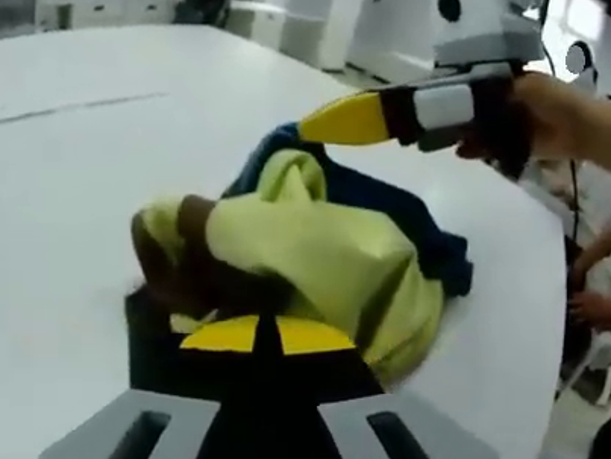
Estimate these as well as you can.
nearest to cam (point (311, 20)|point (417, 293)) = Point (417, 293)
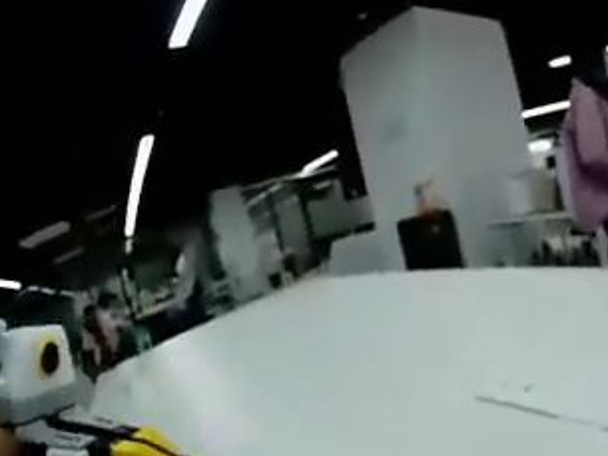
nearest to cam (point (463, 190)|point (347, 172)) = Point (463, 190)
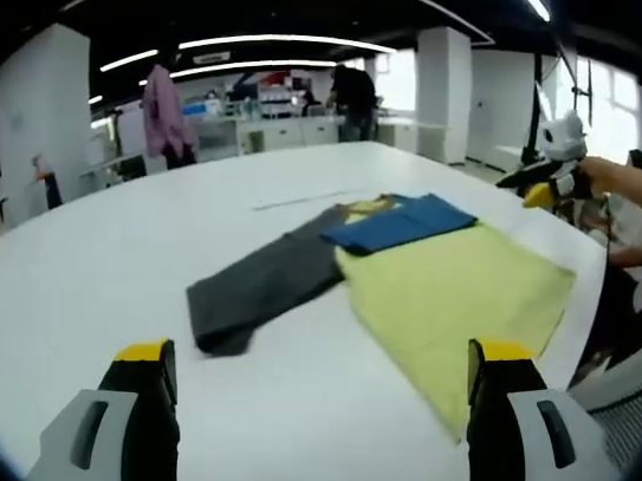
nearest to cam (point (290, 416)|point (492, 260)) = Point (290, 416)
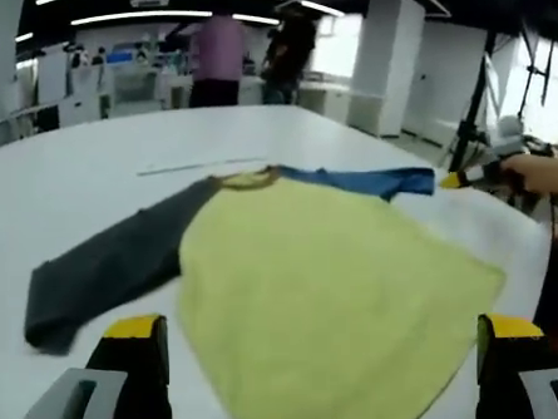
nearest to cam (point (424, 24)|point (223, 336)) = Point (223, 336)
